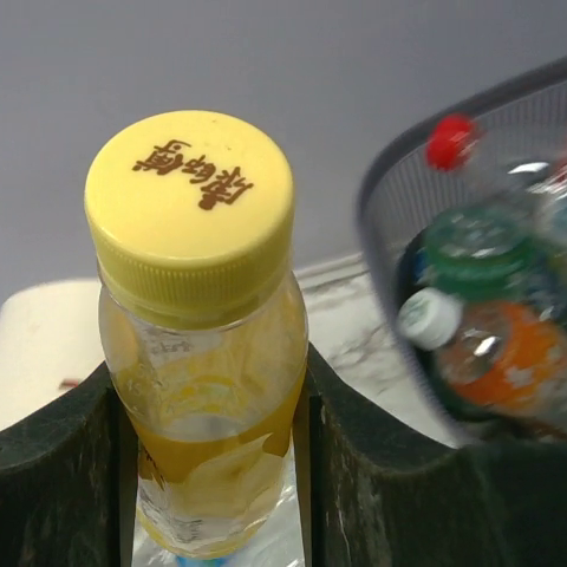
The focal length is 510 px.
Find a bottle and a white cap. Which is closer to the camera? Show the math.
Bottle: pixel (188, 180), depth: about 8.2 cm
White cap: pixel (431, 310), depth: about 28.1 cm
Compare the depths: 8.2 < 28.1
Answer: bottle
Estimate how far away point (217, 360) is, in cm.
9.2
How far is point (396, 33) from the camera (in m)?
0.42
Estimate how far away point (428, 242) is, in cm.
33.0
